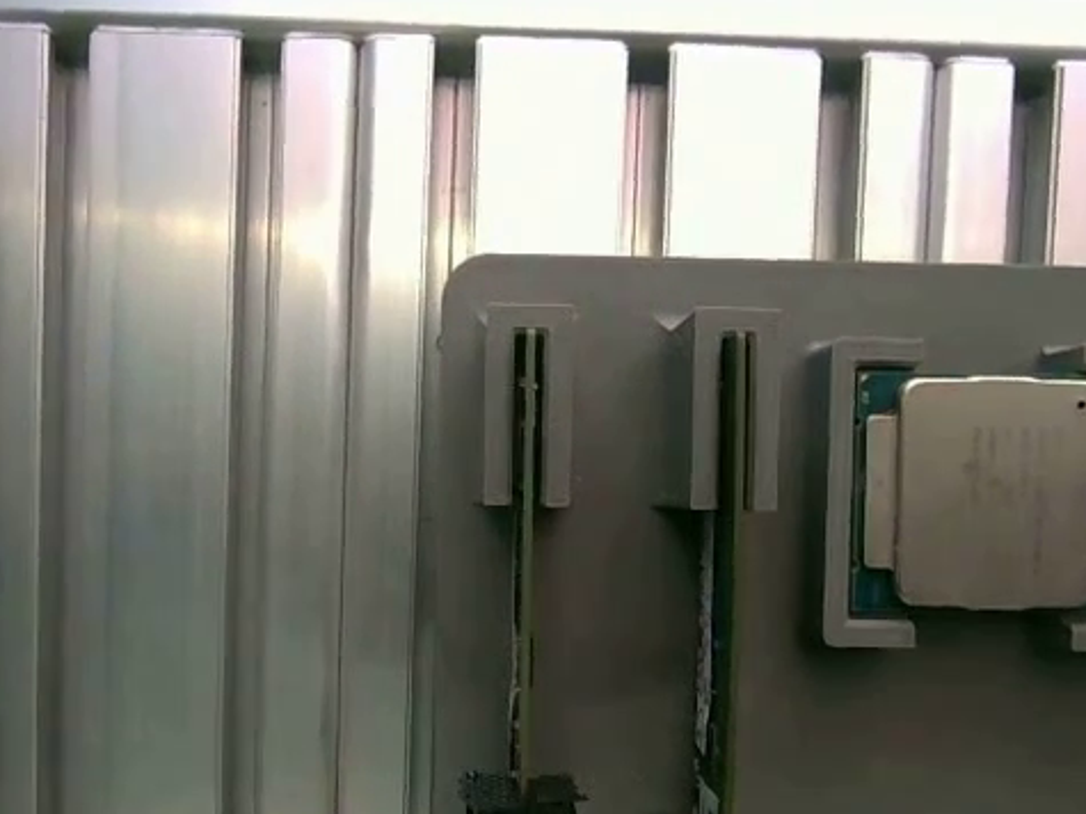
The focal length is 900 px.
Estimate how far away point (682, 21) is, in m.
0.185
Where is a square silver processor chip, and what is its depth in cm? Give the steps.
Position in the image: (1000, 453)
Endpoints: (996, 609), (1002, 379)
Size in the image = sqrt((1002 - 996)^2 + (609 - 379)^2) = 230 px
True size: about 4.3 cm
Distance = focal length * true size / size in the image = 900 * 4.3 / 230 = 16.8 cm
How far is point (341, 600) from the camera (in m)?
0.189
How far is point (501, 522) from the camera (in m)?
0.182
